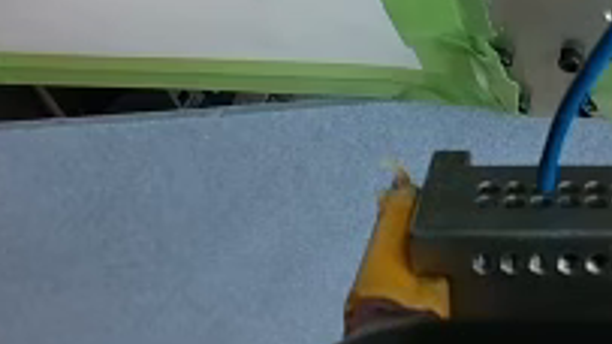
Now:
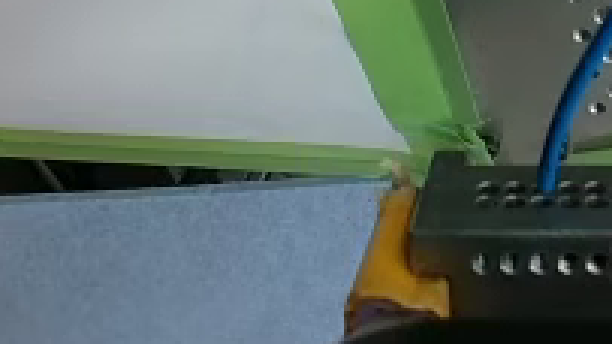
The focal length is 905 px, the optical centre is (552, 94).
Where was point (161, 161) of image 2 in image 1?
[166, 84]
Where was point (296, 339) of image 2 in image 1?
[310, 264]
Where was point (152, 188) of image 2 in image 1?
[159, 112]
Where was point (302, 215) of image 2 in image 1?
[313, 137]
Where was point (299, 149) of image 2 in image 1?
[308, 68]
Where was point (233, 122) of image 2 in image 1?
[240, 40]
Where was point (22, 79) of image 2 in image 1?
[23, 0]
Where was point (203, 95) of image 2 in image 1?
[208, 11]
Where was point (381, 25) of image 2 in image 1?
out of view
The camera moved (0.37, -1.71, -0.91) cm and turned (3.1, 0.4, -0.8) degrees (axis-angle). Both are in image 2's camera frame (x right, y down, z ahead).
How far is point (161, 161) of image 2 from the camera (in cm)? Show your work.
Same point in image 1: (166, 84)
Lens distortion: small
Corrected for the turn = (166, 84) rotated by (-3.1, -0.4, 0.8) degrees = (158, 128)
Parallax in y = 128 - 161 = -33 px
Pixels from centre = 128 - 94 = 34 px
Depth = (focal length * move down - pixels from centre * move ahead) / parallax = (905 * (-1.71) - 34 * (-0.91)) / (-33) = (-1547.55 - (-30.94)) / (-33) = -1516.61 / (-33) = 46.0 cm
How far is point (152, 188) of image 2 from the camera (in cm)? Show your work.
Same point in image 1: (159, 112)
Lens distortion: small
Corrected for the turn = (159, 112) rotated by (-3.1, -0.4, 0.8) degrees = (150, 156)
Parallax in y = 156 - 188 = -32 px
Pixels from centre = 156 - 94 = 62 px
Depth = (focal length * move down - pixels from centre * move ahead) / parallax = (905 * (-1.71) - 62 * (-0.91)) / (-32) = (-1547.55 - (-56.42)) / (-32) = -1491.13 / (-32) = 46.6 cm
